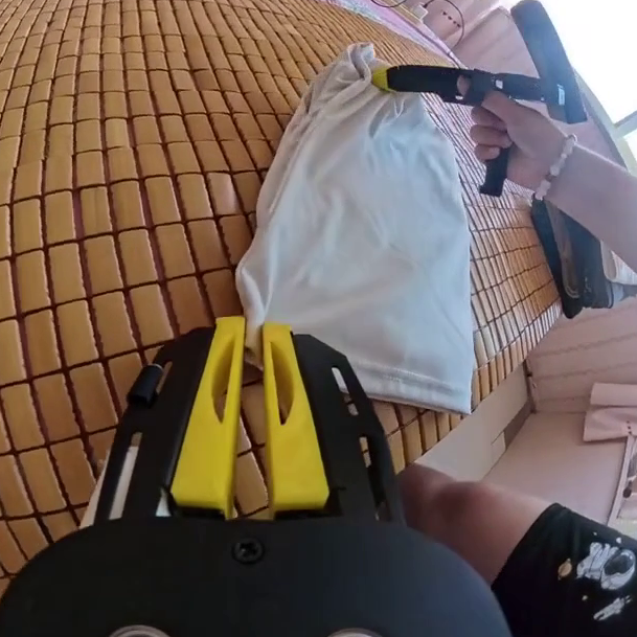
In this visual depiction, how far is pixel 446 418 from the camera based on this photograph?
0.271 meters

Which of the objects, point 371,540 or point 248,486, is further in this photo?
point 248,486

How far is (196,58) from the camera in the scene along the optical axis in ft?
0.724

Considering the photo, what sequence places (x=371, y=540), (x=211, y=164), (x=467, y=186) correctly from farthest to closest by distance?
1. (x=467, y=186)
2. (x=211, y=164)
3. (x=371, y=540)

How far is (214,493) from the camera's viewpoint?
5.7cm

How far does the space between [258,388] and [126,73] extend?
0.309m

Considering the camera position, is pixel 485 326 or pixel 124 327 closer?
pixel 124 327

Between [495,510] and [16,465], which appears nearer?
[16,465]

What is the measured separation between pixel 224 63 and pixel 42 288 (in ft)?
0.963

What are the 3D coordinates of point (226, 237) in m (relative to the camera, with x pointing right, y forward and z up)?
(-0.063, 0.194, 0.057)

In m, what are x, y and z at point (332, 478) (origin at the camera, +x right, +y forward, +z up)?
(0.004, 0.066, -0.038)

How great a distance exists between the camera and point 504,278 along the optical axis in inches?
15.75

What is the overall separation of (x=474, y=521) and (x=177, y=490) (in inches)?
14.98

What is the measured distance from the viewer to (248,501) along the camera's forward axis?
0.532 feet

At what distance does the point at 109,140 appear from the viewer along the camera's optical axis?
161 millimetres

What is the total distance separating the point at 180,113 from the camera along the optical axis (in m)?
0.197

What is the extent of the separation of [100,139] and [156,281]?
0.131m

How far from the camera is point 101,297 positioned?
0.143 metres

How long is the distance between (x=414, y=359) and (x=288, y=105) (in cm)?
27.5

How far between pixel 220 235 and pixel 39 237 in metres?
0.125

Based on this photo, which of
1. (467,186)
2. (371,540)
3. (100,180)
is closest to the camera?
(371,540)

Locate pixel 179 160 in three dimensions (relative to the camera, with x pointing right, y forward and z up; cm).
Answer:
(-10.1, 18.8, 12.2)

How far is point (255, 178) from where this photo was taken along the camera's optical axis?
218 mm
